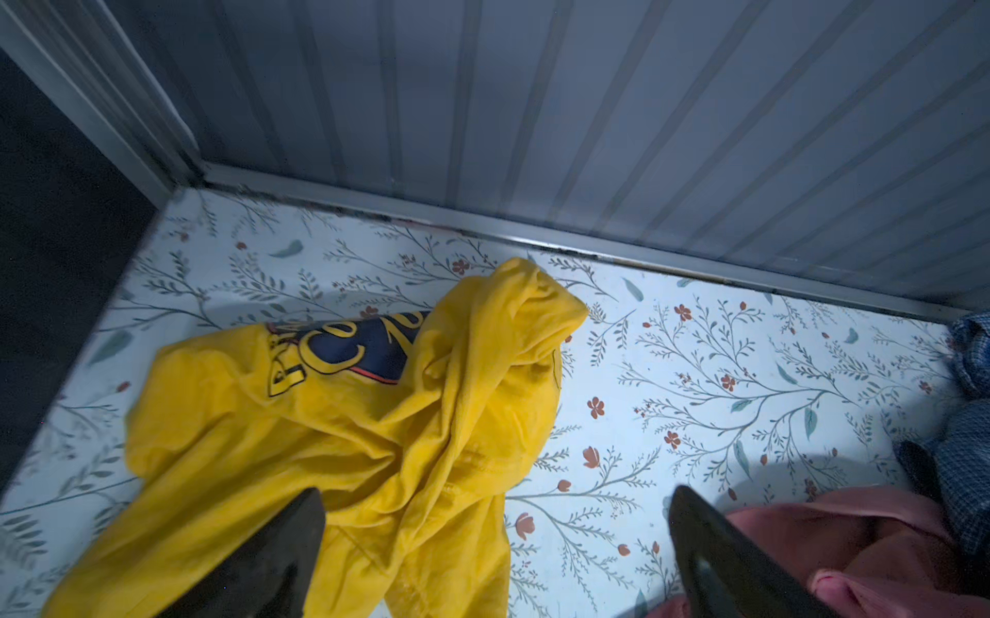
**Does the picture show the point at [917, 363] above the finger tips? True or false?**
True

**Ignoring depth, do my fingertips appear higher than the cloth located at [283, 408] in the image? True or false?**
False

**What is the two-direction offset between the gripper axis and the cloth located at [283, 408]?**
13.4 cm left; 6.7 cm down

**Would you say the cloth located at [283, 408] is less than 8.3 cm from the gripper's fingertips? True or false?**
False

